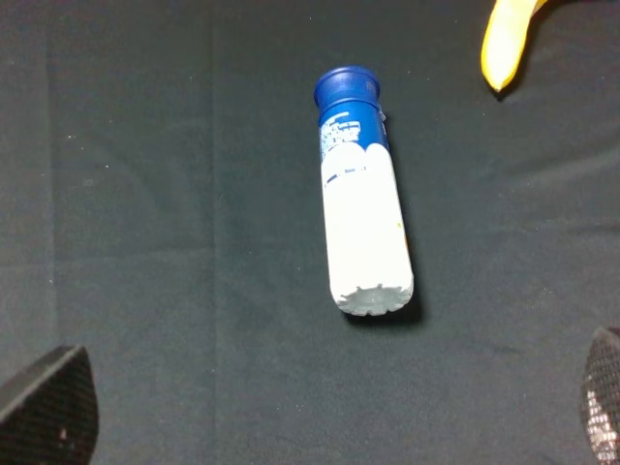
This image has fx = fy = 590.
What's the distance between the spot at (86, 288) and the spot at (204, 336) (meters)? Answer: roughly 0.083 m
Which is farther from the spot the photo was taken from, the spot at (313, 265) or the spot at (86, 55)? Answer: The spot at (86, 55) is deeper.
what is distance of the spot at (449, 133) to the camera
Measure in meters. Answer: 0.454 m from the camera.
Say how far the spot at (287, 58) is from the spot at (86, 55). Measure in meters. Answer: Looks like 0.164 m.
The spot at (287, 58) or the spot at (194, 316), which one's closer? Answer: The spot at (194, 316), it seems.
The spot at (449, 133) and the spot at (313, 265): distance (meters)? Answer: Just about 0.157 m.
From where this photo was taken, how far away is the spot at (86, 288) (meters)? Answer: I'd estimate 0.376 m.
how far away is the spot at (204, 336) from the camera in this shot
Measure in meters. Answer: Estimated at 0.361 m.
